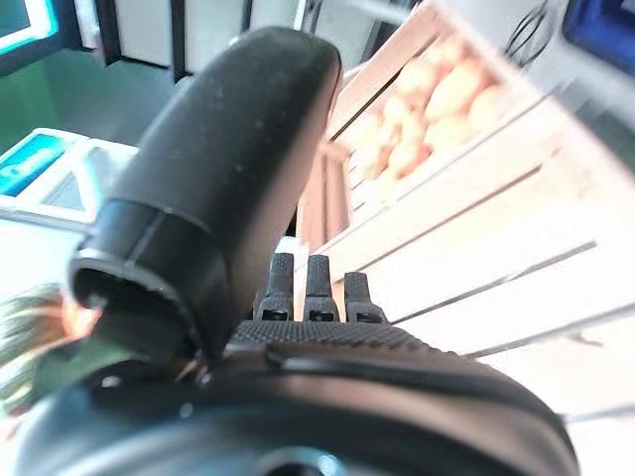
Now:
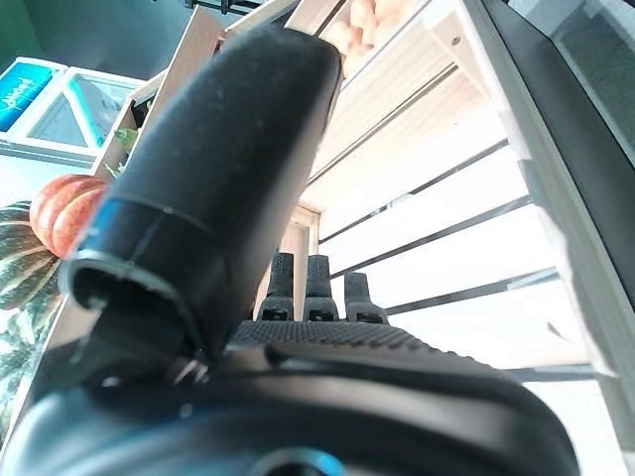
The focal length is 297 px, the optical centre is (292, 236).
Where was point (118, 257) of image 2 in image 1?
on the gripper
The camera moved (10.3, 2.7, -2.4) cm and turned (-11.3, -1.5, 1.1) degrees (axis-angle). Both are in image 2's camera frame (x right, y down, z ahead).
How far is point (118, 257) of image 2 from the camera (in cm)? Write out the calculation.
Match in image 1: it moves with the camera, so can't triangulate
Depth by eye ≈ 4.8 cm
